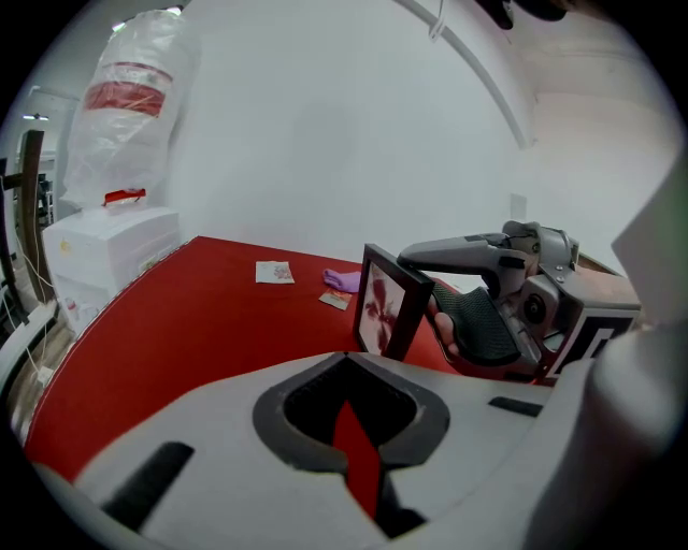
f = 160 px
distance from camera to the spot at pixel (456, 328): 12 cm
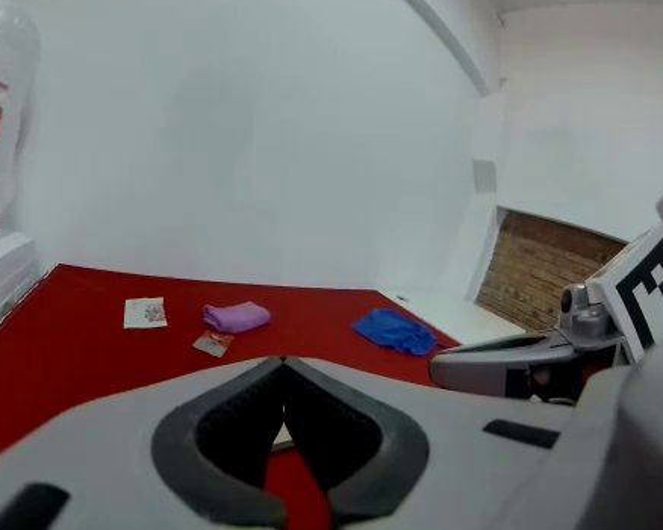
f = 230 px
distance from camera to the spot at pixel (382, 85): 74 cm
